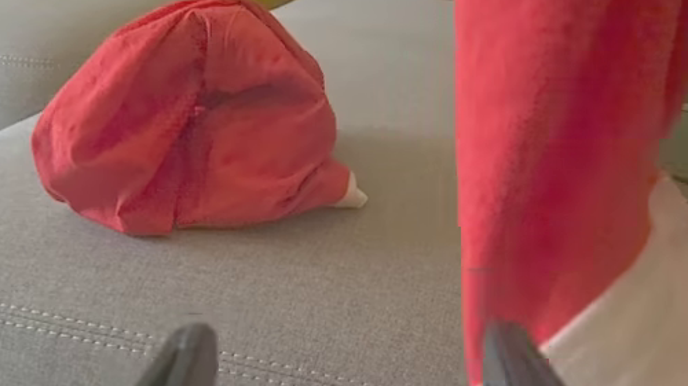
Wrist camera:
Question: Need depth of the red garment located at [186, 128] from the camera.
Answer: 37.4 cm

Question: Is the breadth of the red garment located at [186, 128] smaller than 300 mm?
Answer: yep

